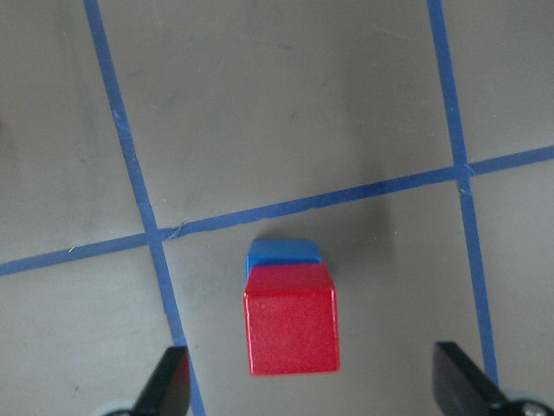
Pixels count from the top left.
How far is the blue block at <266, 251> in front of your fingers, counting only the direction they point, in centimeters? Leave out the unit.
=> 12
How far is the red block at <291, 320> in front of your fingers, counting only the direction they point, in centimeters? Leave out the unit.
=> 5
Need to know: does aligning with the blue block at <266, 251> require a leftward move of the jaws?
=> yes
